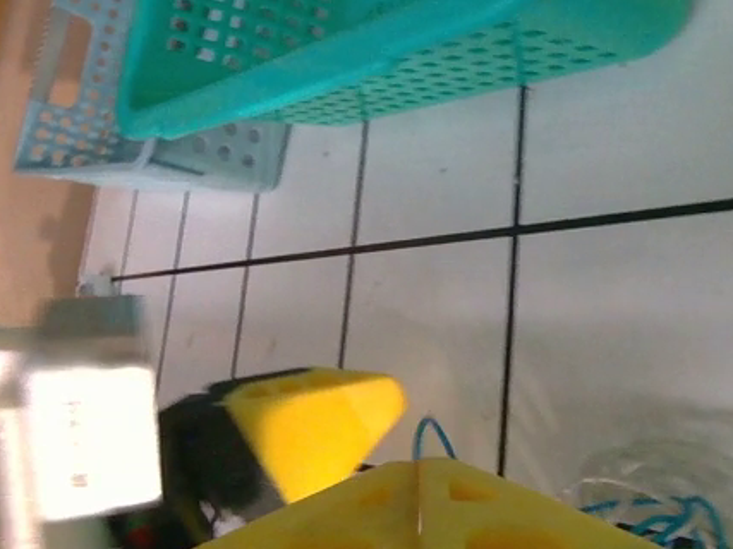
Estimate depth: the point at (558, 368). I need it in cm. 23.5 cm.
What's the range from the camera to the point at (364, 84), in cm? 25.1 cm.
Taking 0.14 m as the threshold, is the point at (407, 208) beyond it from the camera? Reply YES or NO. YES.
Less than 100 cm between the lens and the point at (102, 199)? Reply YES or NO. YES.
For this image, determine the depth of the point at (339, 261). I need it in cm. 34.3 cm.
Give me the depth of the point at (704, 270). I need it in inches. 7.9 in.
